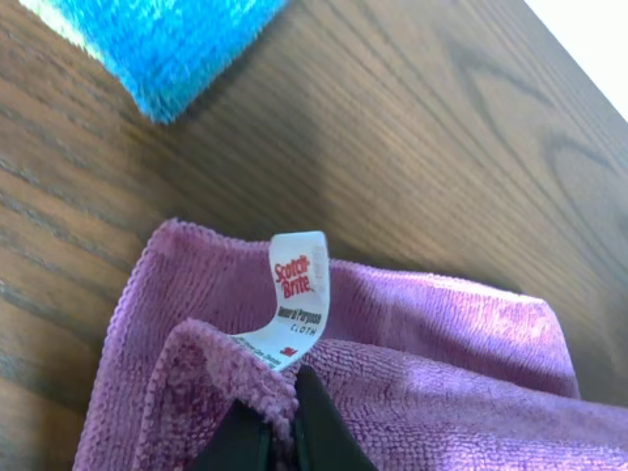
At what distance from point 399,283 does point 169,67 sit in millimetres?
119

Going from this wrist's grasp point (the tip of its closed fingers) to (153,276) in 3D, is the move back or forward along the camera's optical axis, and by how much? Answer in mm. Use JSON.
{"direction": "forward", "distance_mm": 31}

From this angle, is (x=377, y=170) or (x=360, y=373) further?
(x=377, y=170)

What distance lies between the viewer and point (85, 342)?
11.4cm

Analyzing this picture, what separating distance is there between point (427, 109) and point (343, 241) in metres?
0.094

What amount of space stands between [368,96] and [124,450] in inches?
6.69

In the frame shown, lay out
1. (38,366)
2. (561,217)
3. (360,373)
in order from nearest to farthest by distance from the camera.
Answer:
(38,366) → (360,373) → (561,217)

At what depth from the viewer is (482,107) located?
9.98 inches

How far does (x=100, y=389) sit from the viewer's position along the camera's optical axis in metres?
0.112

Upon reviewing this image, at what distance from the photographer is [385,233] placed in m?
0.190

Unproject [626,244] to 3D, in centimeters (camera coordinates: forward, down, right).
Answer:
(33.3, 0.6, 23.1)

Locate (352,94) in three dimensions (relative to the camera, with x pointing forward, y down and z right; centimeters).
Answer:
(19.4, -6.4, 1.7)

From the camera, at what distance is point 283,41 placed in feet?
0.577

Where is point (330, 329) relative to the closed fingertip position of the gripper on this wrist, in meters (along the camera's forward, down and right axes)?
(0.062, 0.000, 0.015)

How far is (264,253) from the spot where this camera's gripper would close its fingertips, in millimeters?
57

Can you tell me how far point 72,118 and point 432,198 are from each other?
0.523 ft

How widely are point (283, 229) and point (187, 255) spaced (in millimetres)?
40

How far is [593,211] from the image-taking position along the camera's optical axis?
0.312 metres

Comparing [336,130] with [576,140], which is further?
[576,140]

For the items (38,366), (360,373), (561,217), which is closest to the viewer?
(38,366)

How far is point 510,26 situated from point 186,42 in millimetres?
264

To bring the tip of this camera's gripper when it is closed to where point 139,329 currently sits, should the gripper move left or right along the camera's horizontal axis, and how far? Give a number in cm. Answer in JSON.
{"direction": "left", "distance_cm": 4.2}

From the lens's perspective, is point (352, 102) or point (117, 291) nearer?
point (117, 291)

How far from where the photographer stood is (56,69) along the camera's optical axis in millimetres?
122

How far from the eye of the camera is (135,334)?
12.0cm

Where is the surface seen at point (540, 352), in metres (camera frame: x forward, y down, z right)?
(0.211, 0.056, 0.108)

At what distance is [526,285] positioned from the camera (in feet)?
0.809
